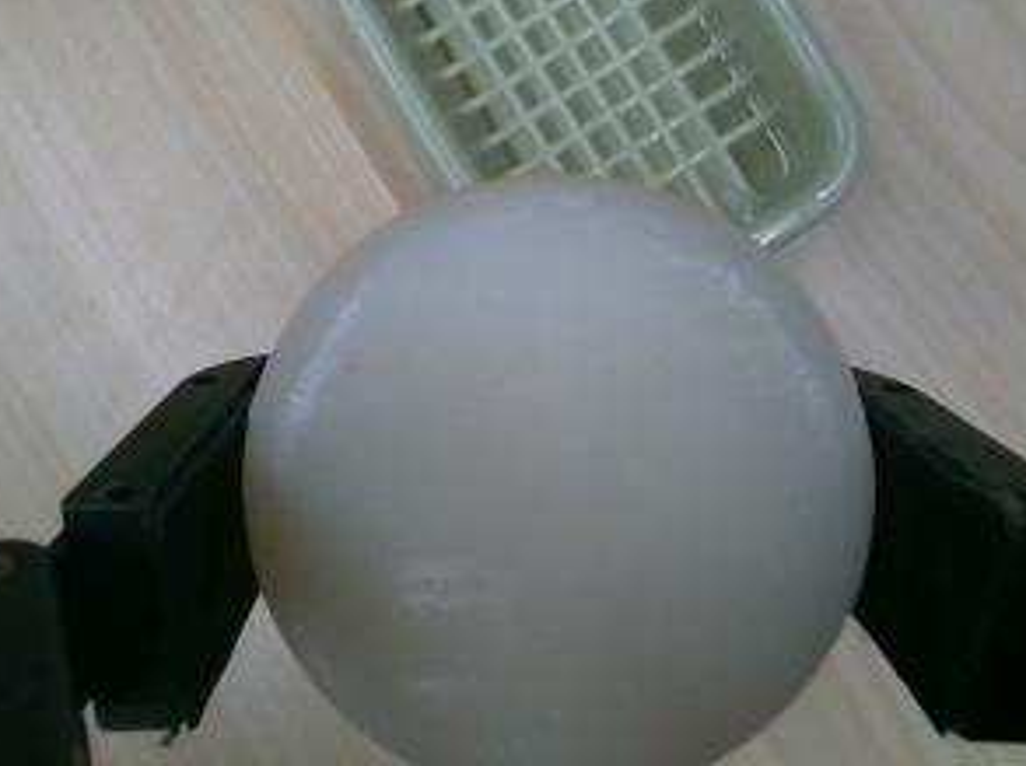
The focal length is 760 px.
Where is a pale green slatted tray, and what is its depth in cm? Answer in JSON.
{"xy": [604, 50], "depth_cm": 18.9}
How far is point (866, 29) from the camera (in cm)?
19.2
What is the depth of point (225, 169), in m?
0.201
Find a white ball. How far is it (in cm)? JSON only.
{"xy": [562, 487], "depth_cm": 7.2}
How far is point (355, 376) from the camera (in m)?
0.073
